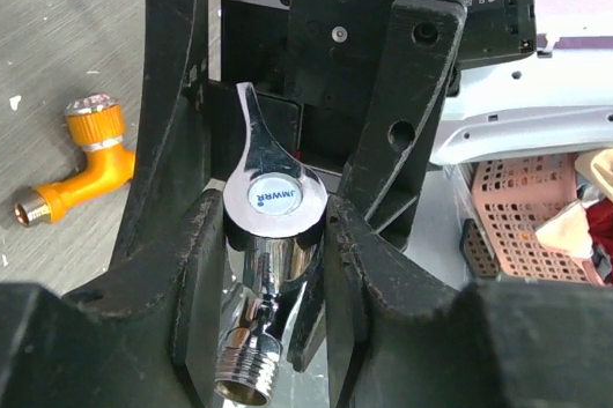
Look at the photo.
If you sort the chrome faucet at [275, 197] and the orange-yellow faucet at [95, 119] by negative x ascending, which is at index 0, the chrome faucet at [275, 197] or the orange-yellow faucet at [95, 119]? the chrome faucet
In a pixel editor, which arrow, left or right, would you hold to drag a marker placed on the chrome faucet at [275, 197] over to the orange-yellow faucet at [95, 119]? left
